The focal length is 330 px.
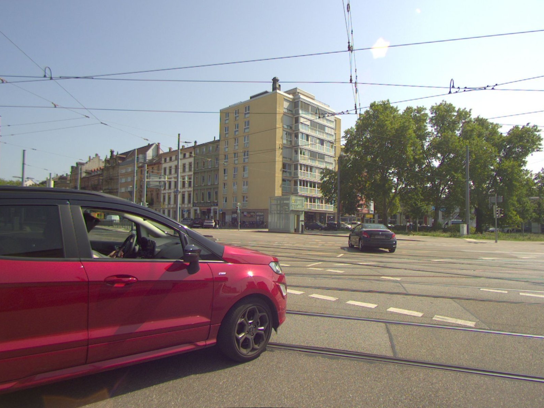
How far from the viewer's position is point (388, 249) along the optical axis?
53.9 ft

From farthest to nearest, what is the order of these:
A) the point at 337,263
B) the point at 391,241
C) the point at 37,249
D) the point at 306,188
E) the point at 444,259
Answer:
the point at 306,188 > the point at 391,241 > the point at 444,259 > the point at 337,263 > the point at 37,249

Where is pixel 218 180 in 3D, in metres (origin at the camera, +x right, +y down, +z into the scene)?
(-10.80, -4.58, 67.10)

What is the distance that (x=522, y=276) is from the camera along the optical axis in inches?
360

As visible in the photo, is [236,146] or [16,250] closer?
[16,250]

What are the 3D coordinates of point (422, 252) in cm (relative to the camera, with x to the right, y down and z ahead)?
(690, 212, 1551)

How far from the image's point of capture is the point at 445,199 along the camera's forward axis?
4982 centimetres

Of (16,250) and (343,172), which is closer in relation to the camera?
(16,250)

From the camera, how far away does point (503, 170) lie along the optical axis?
51035mm

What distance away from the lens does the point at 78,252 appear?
11.1 feet

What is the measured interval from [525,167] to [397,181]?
19238 millimetres

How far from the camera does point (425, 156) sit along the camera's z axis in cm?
5566

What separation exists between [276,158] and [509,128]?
38.6m

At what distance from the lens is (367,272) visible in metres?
9.24

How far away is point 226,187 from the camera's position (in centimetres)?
6523

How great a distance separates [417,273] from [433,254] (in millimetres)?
6691

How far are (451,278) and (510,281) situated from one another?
1.33 meters

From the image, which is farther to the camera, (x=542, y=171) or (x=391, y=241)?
(x=542, y=171)

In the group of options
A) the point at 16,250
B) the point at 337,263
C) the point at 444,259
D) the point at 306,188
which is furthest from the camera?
the point at 306,188

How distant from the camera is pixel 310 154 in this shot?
2448 inches

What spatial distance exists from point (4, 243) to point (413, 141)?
170 feet

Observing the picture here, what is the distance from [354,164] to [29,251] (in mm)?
51543

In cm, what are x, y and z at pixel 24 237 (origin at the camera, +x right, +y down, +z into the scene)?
(-235, 30, 310)
